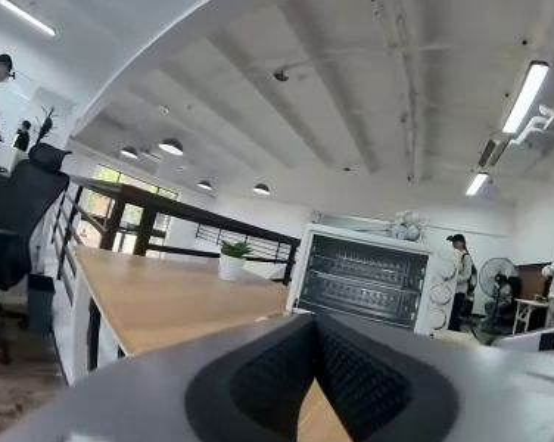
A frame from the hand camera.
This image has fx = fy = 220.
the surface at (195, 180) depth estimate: 7.4 m.
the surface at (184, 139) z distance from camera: 6.8 m.
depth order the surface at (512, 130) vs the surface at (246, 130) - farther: The surface at (246, 130).
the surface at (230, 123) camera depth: 5.5 m.
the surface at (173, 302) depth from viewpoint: 0.5 m.
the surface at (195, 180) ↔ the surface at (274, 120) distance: 3.7 m.
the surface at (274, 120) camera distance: 5.2 m.
